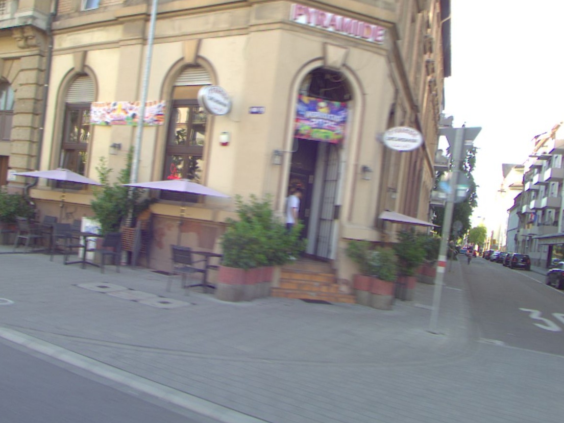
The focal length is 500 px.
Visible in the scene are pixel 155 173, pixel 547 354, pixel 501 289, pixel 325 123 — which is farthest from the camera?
pixel 501 289

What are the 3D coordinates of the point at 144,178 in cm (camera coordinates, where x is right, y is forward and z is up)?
(-352, 1266, 81)

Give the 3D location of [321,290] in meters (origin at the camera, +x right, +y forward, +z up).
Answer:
(0.85, 11.20, -1.69)

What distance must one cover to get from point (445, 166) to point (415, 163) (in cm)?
1707

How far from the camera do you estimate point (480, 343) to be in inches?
367

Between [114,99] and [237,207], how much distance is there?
505 cm

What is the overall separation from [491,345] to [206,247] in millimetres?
6162

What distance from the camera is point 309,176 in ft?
43.5

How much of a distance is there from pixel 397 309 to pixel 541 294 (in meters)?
14.5

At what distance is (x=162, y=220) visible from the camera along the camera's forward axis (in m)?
12.3

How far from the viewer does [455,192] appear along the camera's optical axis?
31.1 ft

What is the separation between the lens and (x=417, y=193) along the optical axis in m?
26.9

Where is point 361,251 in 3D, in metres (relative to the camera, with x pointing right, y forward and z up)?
(1.75, 11.38, -0.87)

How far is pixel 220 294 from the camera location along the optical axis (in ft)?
30.2

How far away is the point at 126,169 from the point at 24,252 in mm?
3383

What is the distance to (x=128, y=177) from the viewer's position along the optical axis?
12.5 metres

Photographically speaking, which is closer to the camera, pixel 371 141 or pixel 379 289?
pixel 379 289

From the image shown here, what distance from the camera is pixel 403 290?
523 inches

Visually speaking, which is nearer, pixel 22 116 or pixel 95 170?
pixel 95 170

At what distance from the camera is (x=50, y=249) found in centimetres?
1267

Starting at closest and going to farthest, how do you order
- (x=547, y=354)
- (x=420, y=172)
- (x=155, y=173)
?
(x=547, y=354) → (x=155, y=173) → (x=420, y=172)

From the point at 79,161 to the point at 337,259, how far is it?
26.1 feet

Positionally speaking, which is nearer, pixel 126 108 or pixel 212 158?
pixel 212 158
